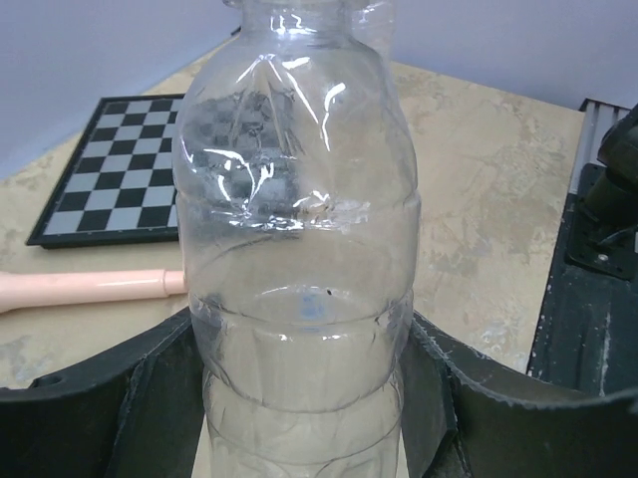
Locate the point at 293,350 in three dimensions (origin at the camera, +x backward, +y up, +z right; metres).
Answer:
(-0.088, -0.024, -0.007)

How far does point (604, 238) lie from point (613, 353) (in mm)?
150

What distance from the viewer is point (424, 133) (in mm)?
616

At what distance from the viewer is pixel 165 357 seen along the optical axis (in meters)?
0.095

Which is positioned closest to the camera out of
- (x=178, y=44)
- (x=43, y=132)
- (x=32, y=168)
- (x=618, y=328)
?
(x=618, y=328)

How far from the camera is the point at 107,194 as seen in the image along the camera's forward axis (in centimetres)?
49.2

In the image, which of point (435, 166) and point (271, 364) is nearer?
point (271, 364)

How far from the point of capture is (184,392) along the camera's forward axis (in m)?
0.108

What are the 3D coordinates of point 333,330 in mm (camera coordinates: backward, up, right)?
(-88, -20, 2)

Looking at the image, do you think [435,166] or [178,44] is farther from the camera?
[178,44]

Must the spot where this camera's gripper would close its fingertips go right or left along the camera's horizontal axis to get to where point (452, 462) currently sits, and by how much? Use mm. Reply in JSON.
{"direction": "right", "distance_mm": 33}

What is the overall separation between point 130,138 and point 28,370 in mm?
339

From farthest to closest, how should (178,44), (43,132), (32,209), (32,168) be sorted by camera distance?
(178,44) → (43,132) → (32,168) → (32,209)

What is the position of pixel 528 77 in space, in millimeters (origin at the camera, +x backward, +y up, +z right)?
(-686, 295, 363)

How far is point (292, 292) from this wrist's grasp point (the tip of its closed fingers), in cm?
6.2

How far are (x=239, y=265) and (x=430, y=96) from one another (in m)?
0.686

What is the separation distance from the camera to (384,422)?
10.6 cm

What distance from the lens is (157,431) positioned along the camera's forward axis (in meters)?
0.090

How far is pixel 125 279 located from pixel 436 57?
0.666m

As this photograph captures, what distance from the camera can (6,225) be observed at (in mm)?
486

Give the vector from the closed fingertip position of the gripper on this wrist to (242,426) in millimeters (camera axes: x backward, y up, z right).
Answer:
(49, -23, -13)

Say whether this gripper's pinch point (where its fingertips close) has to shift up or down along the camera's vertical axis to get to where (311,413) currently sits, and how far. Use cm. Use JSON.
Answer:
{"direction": "down", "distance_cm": 1.7}

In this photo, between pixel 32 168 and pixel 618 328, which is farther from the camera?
pixel 32 168

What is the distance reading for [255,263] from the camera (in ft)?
0.286

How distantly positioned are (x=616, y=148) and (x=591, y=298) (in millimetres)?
162

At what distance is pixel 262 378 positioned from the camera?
91 mm

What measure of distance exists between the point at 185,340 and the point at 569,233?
0.507m
